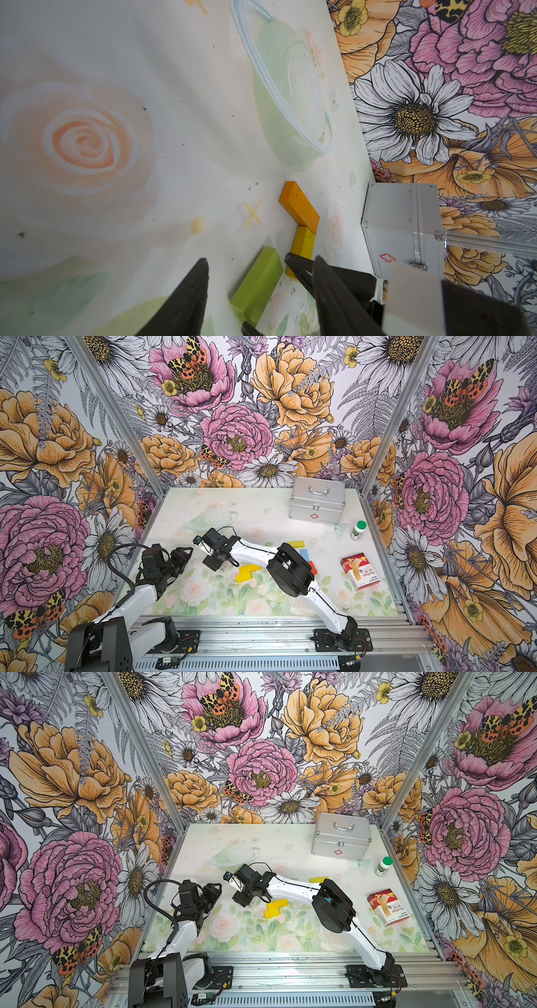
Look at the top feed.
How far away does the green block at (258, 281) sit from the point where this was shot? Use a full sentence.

The distance between the lens and the green block at (258, 281) is 17.6cm.

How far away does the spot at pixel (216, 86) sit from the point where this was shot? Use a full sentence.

The distance between the lens and the spot at pixel (216, 86) is 16.4cm.

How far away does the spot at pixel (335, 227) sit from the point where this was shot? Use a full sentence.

The distance between the lens and the spot at pixel (335, 227) is 36.4cm.

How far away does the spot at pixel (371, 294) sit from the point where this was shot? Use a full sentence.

The distance between the lens and the spot at pixel (371, 294) is 16.5cm.

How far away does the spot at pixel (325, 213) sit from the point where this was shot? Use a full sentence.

The distance between the lens and the spot at pixel (325, 213) is 33.2cm.

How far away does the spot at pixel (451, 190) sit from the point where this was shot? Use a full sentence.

The distance between the lens and the spot at pixel (451, 190) is 59.7cm.

